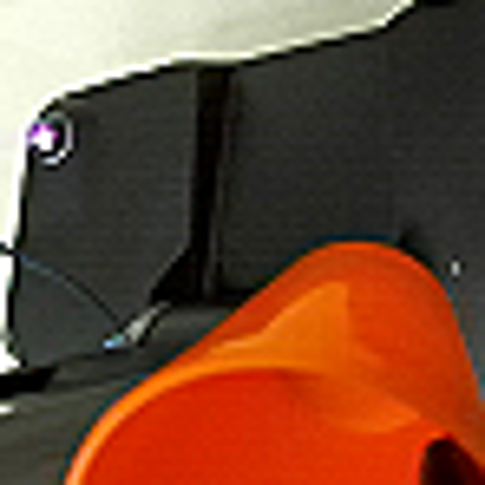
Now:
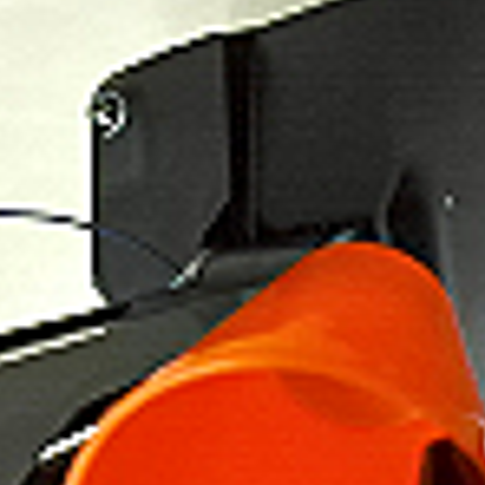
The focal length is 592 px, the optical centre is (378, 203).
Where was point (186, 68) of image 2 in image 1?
[150, 96]
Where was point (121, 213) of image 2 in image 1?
[52, 253]
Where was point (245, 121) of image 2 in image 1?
[215, 161]
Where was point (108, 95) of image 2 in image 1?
[54, 116]
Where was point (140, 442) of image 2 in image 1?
on the gripper
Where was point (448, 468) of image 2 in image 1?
on the gripper
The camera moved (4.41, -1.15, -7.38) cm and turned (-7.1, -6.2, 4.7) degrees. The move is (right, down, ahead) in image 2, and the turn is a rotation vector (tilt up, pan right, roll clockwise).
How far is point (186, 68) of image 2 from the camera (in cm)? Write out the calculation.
Same point in image 1: (150, 96)
Lens distortion: small
Without the rotation = (150, 96) rotated by (7.1, 6.2, -4.7) degrees = (205, 40)
Disparity in y = 40 − 68 = -28 px
Pixels from centre = 40 − 203 = -163 px
Depth = (focal length × move down − pixels from centre × move ahead) ÷ disparity = (592 × (-1.15) − (-163) × (-7.38)) ÷ (-28) = (-680.8 − 1202.94) ÷ (-28) = -1883.74 ÷ (-28) = 67.3 cm
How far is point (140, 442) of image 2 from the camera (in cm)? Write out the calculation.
Same point in image 1: it moves with the camera, so can't triangulate
Depth by eye ≈ 11.4 cm
